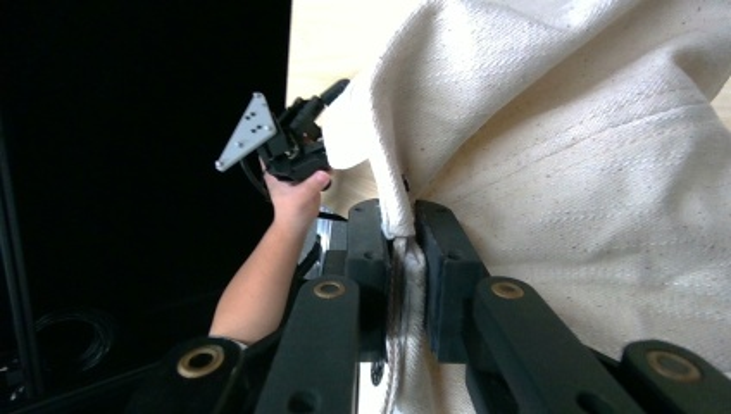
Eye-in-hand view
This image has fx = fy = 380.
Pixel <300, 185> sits 47.2 centimeters from the camera.
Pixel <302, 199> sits 48.5 centimeters from the camera.
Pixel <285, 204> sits 49.0 centimeters from the camera.
